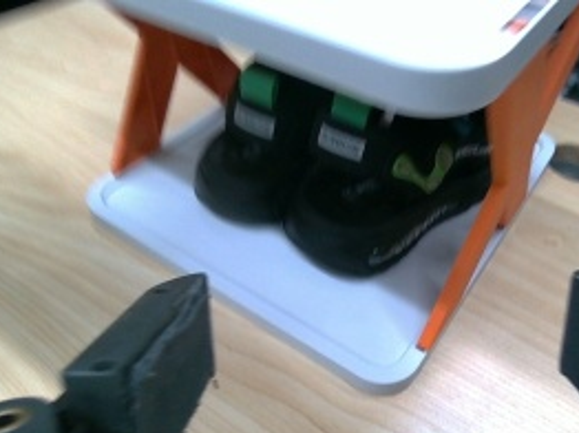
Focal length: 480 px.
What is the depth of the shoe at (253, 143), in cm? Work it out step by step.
Actual size ~ 5.7 cm
Edge pixels: (224, 130), (306, 168)
Size in pixels = sqrt((306 - 224)**2 + (168 - 130)**2) = 90 px
Depth = focal length * actual size / size in pixels = 480 * 5.7 / 90 = 30.4 cm
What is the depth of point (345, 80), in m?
0.167
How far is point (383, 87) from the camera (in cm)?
16.0
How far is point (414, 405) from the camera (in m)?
0.235
